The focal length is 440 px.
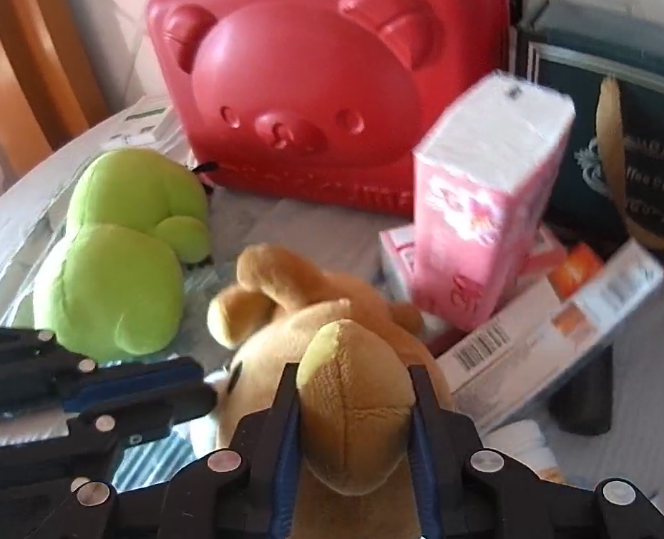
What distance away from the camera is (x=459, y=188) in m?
0.17

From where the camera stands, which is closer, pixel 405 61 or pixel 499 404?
pixel 499 404

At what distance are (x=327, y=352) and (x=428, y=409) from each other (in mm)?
27

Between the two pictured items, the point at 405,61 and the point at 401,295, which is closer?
the point at 405,61

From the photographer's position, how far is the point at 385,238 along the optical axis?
305 millimetres

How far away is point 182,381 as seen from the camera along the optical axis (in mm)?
161

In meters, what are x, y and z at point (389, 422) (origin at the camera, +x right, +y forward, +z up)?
(0.013, 0.097, -0.035)

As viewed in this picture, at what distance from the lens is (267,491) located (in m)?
0.07

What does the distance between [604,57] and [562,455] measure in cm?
24.9

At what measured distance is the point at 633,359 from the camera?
25.6 centimetres

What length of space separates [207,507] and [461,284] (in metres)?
0.17

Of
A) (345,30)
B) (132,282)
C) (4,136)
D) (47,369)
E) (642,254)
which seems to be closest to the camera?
(47,369)

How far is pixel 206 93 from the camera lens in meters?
0.33

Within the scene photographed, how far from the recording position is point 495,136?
6.93 inches

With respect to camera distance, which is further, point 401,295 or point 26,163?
point 26,163

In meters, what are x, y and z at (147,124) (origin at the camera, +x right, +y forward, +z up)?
(-0.281, 0.603, 0.216)

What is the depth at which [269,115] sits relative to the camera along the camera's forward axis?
0.31 m

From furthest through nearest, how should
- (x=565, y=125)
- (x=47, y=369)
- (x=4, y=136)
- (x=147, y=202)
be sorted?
(x=4, y=136), (x=147, y=202), (x=565, y=125), (x=47, y=369)

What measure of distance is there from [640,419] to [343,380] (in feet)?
0.82

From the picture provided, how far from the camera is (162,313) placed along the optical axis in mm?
291

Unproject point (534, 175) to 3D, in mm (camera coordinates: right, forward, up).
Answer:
(83, 165, 38)

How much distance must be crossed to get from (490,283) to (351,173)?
17.3cm

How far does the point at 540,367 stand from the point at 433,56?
0.19 m
